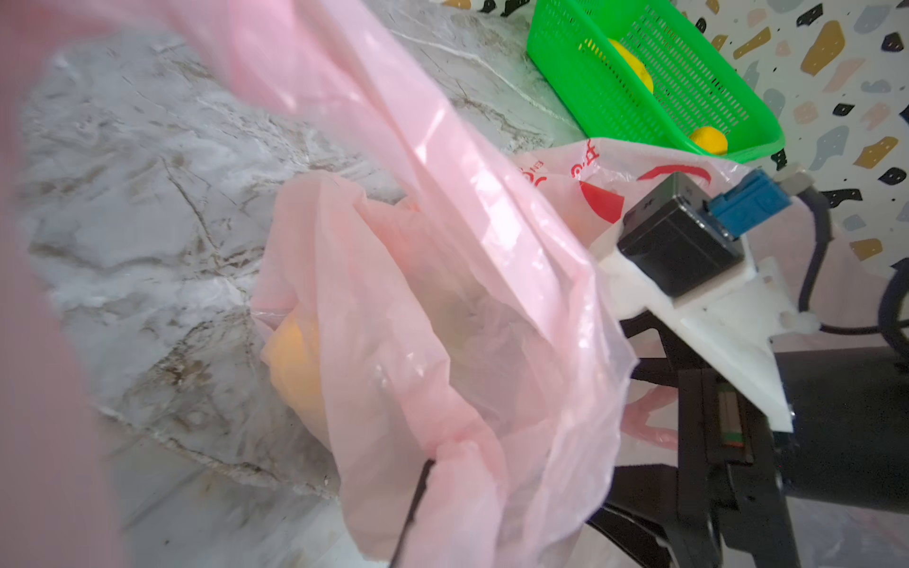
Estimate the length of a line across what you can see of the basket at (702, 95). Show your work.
True span ≈ 32.5 cm
Edges: (528, 51), (751, 89)
Span in the image = √((751 - 528)² + (89 - 51)²) = 226 px
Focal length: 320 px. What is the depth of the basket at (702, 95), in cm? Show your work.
Depth = focal length × true span / span in the image = 320 × 32.5 / 226 = 46.0 cm
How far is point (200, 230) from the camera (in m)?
0.24
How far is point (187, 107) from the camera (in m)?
0.27
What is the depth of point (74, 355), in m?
0.19
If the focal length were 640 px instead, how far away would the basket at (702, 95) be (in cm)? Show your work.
Depth = focal length × true span / span in the image = 640 × 32.5 / 226 = 92.0 cm
